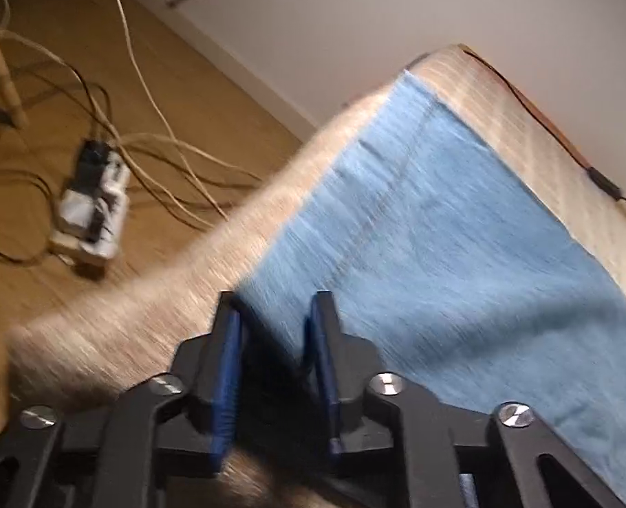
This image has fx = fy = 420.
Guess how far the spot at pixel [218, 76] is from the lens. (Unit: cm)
Approximately 72.8 cm

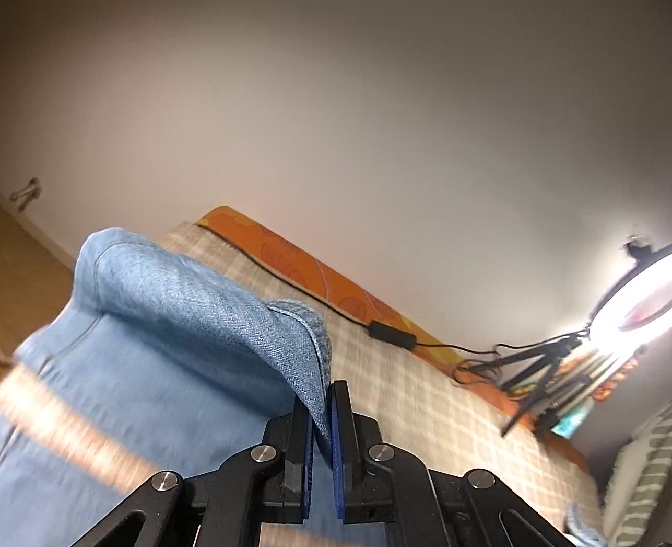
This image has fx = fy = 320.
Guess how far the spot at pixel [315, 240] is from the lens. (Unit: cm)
Approximately 46.2 cm

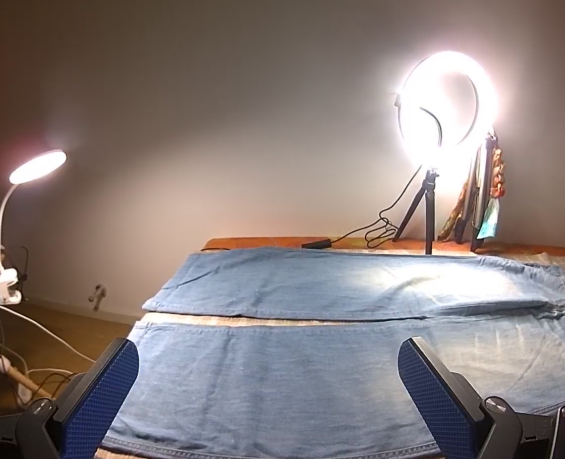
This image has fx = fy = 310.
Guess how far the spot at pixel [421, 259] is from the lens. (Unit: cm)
Approximately 61.6 cm

